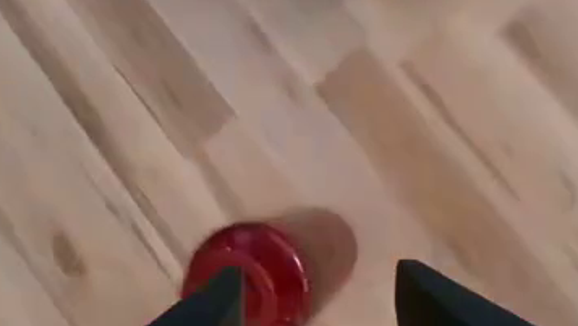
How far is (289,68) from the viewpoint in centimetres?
30.9

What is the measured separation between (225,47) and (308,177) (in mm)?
93

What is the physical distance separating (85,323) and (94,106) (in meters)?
0.145

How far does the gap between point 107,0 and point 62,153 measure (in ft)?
0.342

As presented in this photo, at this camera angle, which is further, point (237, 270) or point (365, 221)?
point (365, 221)

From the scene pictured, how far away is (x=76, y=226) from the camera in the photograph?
34.5 cm

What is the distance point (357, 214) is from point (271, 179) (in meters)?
0.054

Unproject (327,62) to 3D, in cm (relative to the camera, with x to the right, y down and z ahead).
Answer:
(2.2, -5.6, 30.3)

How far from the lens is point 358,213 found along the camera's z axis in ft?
0.971

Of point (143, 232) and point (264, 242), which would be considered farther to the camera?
point (143, 232)

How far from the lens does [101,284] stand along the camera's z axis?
34.0cm

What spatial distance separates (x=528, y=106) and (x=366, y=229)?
0.105 meters

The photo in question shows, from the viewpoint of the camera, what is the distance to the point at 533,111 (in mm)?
274

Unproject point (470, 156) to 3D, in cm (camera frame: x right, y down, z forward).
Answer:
(9.5, -0.3, 28.1)

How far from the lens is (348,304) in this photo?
0.971 feet

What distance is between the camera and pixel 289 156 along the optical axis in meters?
0.308

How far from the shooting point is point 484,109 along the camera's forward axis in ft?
0.918

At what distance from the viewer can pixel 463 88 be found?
283 mm

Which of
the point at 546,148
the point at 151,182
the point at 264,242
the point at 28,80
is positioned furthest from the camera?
the point at 28,80

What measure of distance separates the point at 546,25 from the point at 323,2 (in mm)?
117

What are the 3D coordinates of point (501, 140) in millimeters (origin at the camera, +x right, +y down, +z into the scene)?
(110, -11, 277)

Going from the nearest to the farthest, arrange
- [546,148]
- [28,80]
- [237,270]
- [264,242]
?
1. [237,270]
2. [264,242]
3. [546,148]
4. [28,80]
